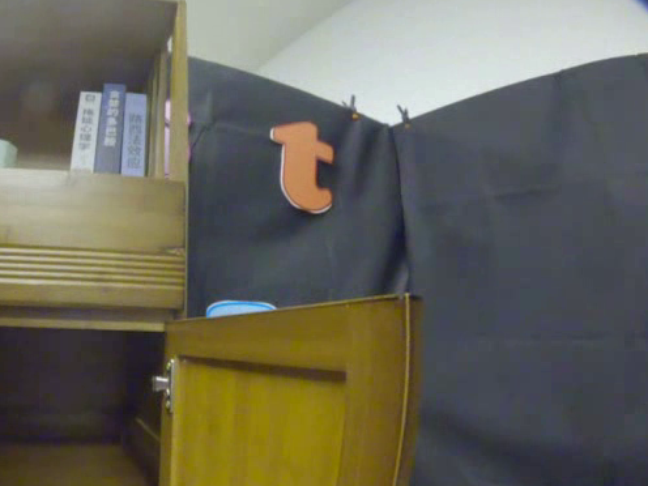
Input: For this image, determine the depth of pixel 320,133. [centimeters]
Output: 112.5
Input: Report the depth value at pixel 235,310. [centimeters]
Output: 71.0
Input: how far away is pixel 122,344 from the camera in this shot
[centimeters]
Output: 57.5
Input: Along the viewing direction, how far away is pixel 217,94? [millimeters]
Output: 989
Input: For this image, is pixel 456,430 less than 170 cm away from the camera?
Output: Yes.
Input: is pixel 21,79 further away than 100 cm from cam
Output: No.
